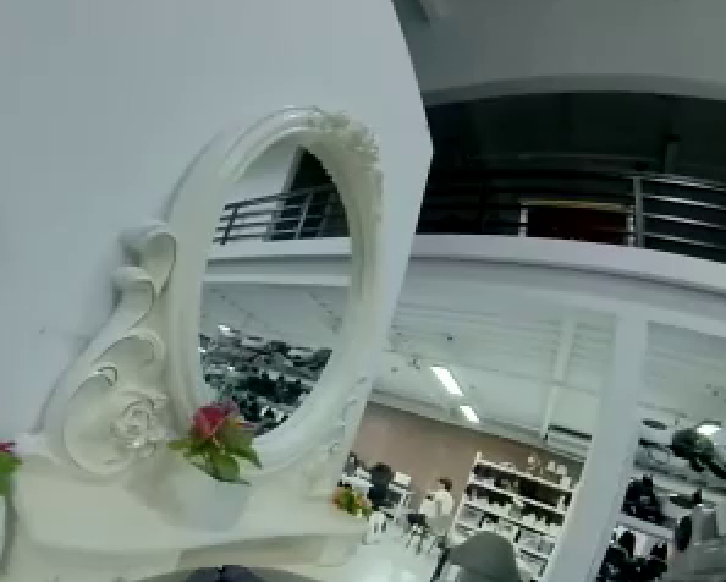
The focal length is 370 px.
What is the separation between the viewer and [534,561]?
204.92 inches

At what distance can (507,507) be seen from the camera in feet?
18.54

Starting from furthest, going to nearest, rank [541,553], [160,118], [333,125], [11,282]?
1. [541,553]
2. [333,125]
3. [160,118]
4. [11,282]

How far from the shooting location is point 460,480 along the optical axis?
557.3 cm

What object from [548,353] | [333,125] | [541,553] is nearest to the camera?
[333,125]

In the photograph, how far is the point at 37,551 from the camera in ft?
0.53

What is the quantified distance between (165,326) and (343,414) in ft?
1.59

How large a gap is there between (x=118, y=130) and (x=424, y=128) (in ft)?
3.43

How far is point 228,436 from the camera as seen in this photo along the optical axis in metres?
0.37

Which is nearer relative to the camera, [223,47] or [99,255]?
[99,255]

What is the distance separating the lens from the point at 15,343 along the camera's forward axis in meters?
0.26

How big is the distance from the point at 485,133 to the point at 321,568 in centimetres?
471.2

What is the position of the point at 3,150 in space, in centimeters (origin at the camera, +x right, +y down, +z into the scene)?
(-33.2, -17.0, 25.7)

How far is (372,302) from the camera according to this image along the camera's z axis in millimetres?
861

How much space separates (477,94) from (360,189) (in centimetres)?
411.3

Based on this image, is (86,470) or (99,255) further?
(99,255)

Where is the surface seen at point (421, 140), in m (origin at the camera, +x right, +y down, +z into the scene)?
(0.196, -0.469, 1.225)

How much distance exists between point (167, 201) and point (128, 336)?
7.50 inches

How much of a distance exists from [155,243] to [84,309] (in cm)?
11.3

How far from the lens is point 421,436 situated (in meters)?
5.77

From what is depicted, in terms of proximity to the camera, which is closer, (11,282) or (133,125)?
(11,282)

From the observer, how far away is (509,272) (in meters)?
2.98

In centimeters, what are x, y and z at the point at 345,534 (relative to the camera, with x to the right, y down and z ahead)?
(-0.5, 45.5, 61.7)
